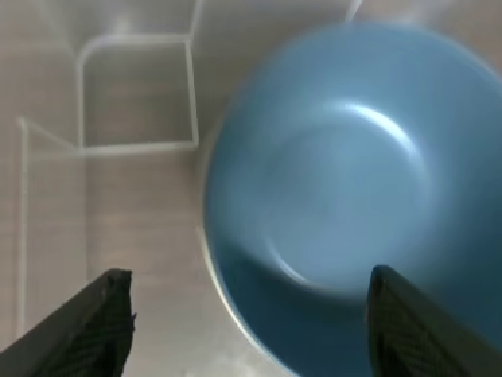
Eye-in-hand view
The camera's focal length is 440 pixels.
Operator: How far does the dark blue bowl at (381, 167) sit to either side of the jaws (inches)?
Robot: 3.3 right
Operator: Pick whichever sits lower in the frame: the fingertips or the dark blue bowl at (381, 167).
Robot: the fingertips
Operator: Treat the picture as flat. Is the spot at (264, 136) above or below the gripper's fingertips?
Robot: above
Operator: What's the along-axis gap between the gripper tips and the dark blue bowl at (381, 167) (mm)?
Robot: 149
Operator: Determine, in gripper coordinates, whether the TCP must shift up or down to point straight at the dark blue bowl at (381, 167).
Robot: down
